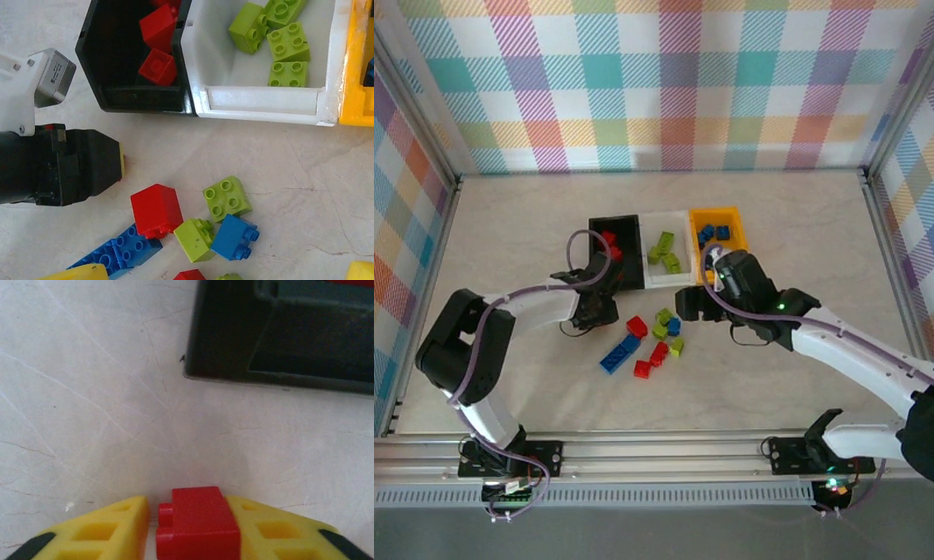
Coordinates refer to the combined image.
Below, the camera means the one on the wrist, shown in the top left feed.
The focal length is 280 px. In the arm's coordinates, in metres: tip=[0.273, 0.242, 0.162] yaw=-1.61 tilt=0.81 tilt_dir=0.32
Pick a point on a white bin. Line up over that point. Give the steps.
White bin: at (261, 99)
Spot straight below the gripper: (290, 264)
Offset right in the image ~ -0.007 m
Offset up in the image ~ 0.127 m
Image right, in the arm's axes = (cos(yaw), sin(yaw)) = (cos(-1.61), sin(-1.61)) = (-0.039, -0.999)
Image up, in the arm's axes = (-sin(yaw), cos(yaw)) = (0.999, -0.039)
Move = offset right * image right + offset up * image up = -0.007 * (-0.039, -0.999) + 0.127 * (0.999, -0.039) = (0.127, 0.002) m
Goal = tip + move = (0.273, 0.242) + (0.127, 0.002) = (0.400, 0.244) m
Distance to move = sqrt(0.127**2 + 0.002**2) = 0.127 m
Lined up to begin with (within 0.02 m)? 0.127 >= 0.02, so no
